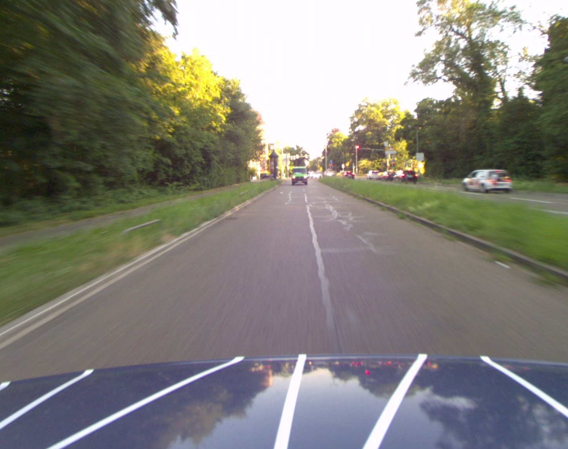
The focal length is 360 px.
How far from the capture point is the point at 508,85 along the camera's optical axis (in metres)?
42.4

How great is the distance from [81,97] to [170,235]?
363 centimetres

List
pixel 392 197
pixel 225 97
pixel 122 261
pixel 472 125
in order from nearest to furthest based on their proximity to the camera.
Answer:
pixel 122 261
pixel 392 197
pixel 225 97
pixel 472 125

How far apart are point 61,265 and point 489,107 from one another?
130 ft

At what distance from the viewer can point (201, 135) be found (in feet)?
98.6

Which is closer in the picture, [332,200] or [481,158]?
[332,200]

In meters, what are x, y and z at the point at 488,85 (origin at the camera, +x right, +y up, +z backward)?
(21.08, 14.21, -33.87)

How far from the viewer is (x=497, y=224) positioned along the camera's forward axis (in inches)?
324

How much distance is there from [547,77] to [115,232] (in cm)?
2775

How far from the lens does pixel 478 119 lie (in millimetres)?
38968

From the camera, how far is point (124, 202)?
18.3m

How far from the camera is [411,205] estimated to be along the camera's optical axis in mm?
12587

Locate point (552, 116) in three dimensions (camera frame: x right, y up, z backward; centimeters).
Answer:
(1728, 687, -2124)

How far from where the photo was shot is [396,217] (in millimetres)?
11767

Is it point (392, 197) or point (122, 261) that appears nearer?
point (122, 261)

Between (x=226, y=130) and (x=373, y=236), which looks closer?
(x=373, y=236)

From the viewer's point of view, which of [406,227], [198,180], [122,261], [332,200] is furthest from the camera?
[198,180]

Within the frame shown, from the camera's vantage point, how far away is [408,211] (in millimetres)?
11964

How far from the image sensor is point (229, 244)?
347 inches

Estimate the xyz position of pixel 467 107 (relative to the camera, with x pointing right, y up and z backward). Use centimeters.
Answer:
(1999, 1267, -3617)

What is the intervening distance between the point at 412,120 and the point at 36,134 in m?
54.7

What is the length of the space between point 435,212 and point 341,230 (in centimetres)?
270

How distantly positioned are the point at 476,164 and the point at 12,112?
40.1 meters
